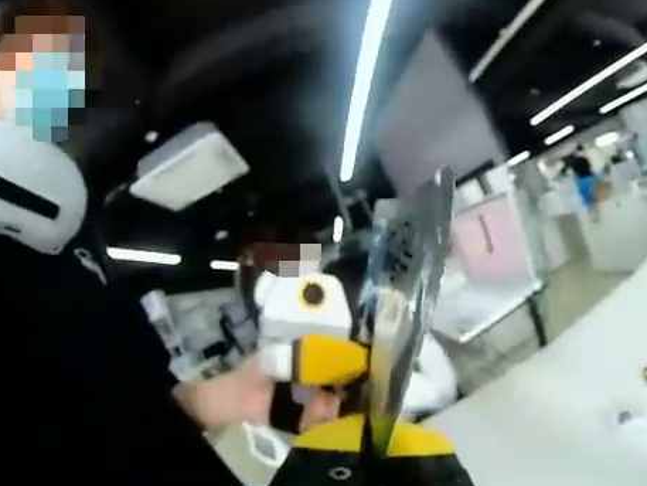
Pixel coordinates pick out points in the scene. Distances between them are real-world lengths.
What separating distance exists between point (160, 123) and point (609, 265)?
4277 mm

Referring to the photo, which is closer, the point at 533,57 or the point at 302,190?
the point at 533,57

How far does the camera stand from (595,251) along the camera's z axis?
202.8 centimetres

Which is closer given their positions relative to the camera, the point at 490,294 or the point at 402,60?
the point at 490,294

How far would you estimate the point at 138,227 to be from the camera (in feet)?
12.08

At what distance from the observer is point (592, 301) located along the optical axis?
68.75 inches

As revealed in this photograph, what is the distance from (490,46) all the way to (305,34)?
6.723ft

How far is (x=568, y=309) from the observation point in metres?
1.91

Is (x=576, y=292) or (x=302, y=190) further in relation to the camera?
(x=302, y=190)

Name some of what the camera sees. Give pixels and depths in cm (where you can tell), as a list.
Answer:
- pouch [405, 296]
- counter [582, 472]: 17.5 cm

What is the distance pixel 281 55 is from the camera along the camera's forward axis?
80.73 inches

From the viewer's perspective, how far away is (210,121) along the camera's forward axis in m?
2.46

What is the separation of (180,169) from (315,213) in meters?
2.97

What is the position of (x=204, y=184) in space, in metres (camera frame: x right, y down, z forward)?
(-1.224, -0.611, 2.877)

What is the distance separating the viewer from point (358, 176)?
15.614 feet

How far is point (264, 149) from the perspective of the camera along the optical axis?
3264mm

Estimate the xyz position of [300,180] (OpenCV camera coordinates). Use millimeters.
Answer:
(-339, -896, 4270)

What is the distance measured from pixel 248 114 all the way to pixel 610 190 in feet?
11.73
